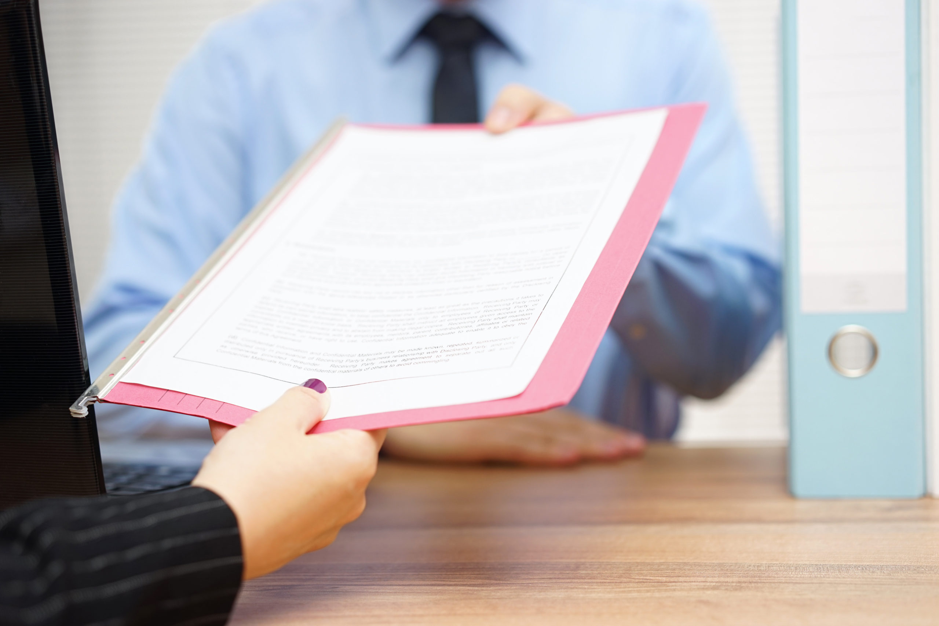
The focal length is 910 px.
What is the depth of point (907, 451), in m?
0.521
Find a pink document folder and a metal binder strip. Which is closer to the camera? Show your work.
Pink document folder: at (564, 343), depth ≈ 40.7 cm
Metal binder strip: at (201, 278), depth ≈ 49.6 cm
Comparison: 40.7 < 49.6
Answer: pink document folder
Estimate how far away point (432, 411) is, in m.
0.400
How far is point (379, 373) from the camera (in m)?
0.426
